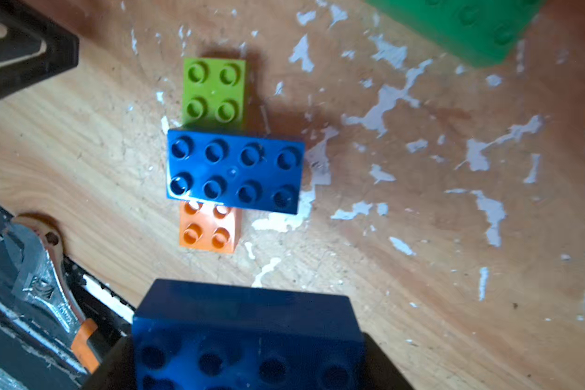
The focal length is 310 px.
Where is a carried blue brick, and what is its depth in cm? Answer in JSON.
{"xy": [247, 337], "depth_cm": 8.4}
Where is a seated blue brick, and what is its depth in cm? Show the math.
Position in the image: (233, 171)
Edges: (167, 164), (301, 178)
Apparent size = √((301 - 167)² + (178 - 164)²) = 135 px
True size ≈ 6.3 cm
Distance from the camera = focal length × true size / apparent size = 310 × 6.3 / 135 = 14.5 cm
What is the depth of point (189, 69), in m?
0.15
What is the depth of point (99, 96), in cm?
18.9
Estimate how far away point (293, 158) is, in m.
0.14
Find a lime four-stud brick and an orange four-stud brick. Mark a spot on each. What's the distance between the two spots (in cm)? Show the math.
Lime four-stud brick: at (214, 92), depth ≈ 15.8 cm
Orange four-stud brick: at (210, 229), depth ≈ 17.2 cm
Offset in the image plane ≈ 6.7 cm
Depth offset = 17.2 - 15.8 = 1.4 cm
Distance = √(offset in the image plane² + depth offset²) = √(6.7² + 1.4²) = 6.8 cm
